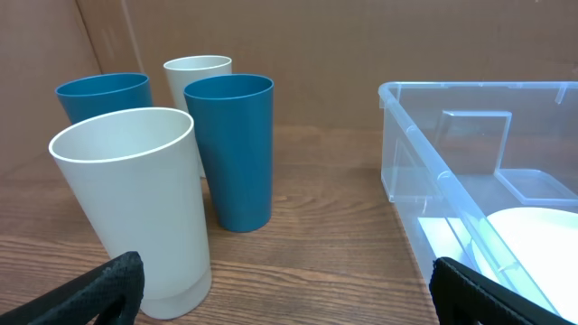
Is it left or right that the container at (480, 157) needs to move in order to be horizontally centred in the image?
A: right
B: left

B

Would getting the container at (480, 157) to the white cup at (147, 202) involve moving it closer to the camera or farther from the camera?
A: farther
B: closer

B

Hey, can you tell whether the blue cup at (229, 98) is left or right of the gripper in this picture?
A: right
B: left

B

